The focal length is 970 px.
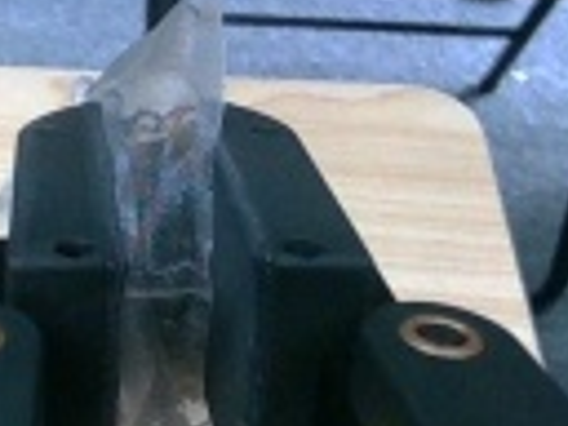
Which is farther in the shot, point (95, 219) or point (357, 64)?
point (357, 64)

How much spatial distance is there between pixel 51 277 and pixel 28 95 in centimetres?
32.5

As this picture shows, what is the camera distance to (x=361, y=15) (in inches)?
58.22

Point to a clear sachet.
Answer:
(170,113)

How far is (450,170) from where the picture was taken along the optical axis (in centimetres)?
37.9

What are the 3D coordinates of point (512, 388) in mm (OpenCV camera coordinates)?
(15, 12, 72)

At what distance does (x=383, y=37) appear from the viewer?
147.0 centimetres

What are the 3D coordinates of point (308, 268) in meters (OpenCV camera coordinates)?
(0.001, 0.004, 0.078)

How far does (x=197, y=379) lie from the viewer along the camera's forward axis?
0.301 feet

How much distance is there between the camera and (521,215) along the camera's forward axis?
1.264m

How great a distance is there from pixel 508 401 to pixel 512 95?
139.3 cm

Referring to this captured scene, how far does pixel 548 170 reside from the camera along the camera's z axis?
132.3cm

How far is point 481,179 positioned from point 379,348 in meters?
0.310

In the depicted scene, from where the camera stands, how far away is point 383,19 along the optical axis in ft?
4.863

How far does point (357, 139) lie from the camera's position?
385 mm

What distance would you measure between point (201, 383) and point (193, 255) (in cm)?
1.2
